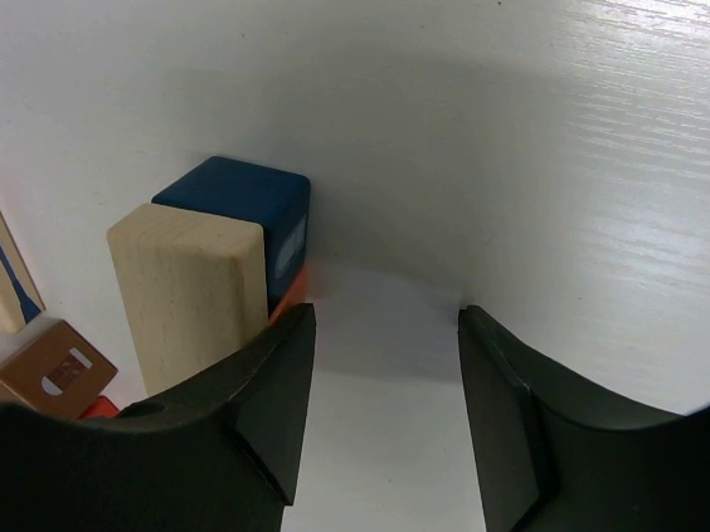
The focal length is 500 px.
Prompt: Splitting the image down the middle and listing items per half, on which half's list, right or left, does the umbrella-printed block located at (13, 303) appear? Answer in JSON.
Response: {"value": "left"}

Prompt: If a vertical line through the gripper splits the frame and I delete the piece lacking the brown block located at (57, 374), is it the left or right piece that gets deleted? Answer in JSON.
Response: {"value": "right"}

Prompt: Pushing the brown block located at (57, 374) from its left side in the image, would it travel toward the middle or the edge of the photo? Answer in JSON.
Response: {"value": "the middle"}

